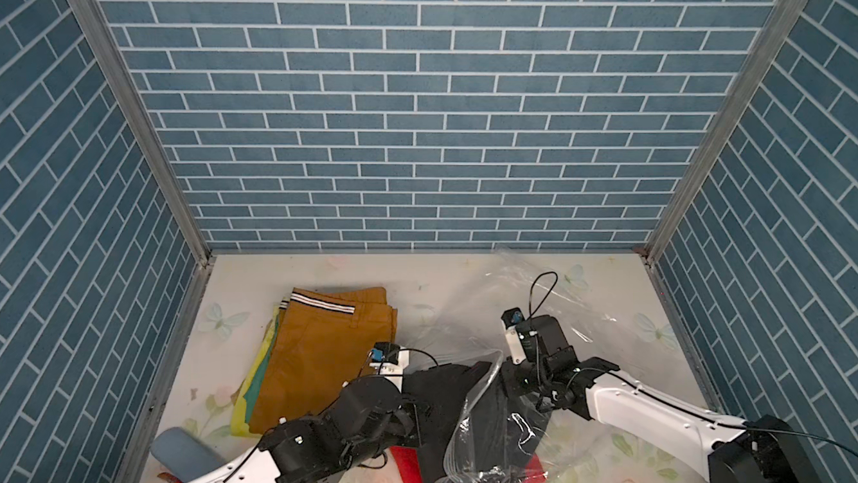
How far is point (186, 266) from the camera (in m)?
1.204
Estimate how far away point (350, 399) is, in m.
0.543
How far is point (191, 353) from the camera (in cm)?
104.6
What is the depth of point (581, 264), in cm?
122.5
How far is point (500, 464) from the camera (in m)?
0.808
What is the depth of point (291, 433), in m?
0.547
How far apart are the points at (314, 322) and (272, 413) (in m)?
0.191
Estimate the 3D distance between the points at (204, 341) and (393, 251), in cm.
51.5
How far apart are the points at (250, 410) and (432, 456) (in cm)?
35.3
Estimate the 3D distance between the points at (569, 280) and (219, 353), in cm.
84.7
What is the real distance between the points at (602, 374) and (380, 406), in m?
0.306
